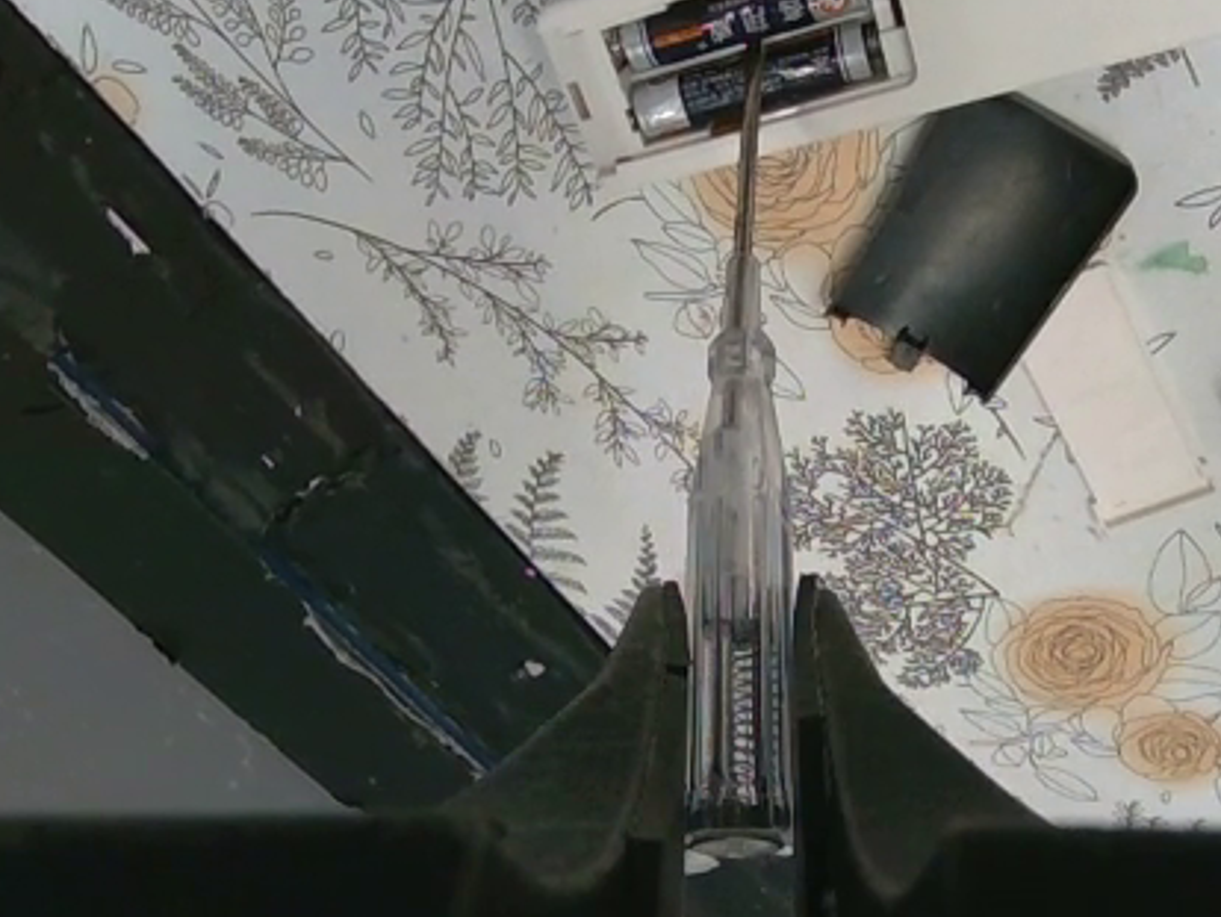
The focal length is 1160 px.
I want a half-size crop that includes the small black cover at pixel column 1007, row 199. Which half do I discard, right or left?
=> left
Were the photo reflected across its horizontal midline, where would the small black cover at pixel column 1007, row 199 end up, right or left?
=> right
